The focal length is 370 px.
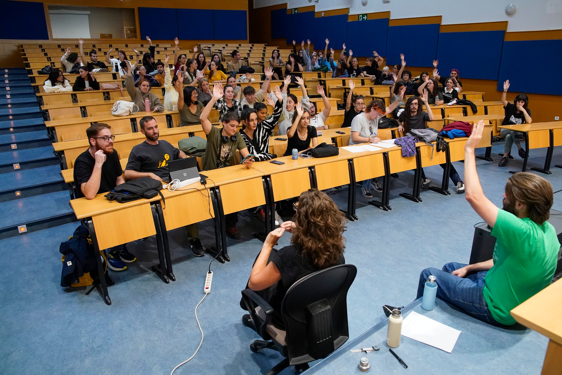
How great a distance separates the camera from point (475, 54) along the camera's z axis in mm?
9711

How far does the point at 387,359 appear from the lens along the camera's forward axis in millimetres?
1806

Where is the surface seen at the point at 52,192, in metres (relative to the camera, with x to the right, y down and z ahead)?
(-2.99, 0.07, 4.87)

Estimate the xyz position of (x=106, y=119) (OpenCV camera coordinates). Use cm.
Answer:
(-243, -94, 516)

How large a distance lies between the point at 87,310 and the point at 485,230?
3064 millimetres

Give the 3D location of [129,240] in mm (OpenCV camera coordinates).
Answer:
(-1260, 438, 3098)

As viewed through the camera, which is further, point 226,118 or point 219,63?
point 219,63

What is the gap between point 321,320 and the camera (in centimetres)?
184

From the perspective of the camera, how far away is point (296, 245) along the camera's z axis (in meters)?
1.87

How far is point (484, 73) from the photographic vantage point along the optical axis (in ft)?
31.5

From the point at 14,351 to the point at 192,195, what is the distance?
1680mm

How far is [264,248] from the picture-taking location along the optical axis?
2064 mm

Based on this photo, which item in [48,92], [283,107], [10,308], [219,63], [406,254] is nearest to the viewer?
[10,308]

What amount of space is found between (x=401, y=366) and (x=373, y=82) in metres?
9.71

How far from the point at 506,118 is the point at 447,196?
307 centimetres

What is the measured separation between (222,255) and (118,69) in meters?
7.31

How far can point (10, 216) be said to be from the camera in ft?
13.7

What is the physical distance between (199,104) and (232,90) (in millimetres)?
589

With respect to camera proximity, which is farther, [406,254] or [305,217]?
[406,254]

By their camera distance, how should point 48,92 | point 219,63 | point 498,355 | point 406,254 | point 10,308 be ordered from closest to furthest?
1. point 498,355
2. point 10,308
3. point 406,254
4. point 48,92
5. point 219,63

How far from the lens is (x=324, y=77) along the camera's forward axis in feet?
35.7

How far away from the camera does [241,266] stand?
3.52 meters

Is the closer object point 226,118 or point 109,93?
point 226,118
